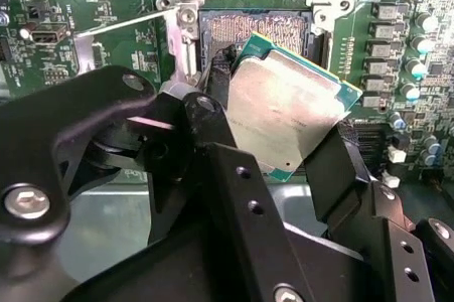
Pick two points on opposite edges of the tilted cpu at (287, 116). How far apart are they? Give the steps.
Real span ≈ 4.1 cm
Edges: (230, 82), (323, 138)
Apparent span = √((323 - 230)² + (138 - 82)²) = 109 px
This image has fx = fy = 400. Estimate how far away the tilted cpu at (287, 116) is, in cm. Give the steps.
Distance from the camera = focal length × real span / apparent span = 400 × 4.1 / 109 = 15.0 cm
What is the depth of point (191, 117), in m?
0.110
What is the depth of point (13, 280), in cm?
6.1
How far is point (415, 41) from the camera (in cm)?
21.7
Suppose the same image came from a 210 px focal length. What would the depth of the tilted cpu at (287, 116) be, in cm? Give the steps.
Distance from the camera = focal length × real span / apparent span = 210 × 4.1 / 109 = 7.9 cm
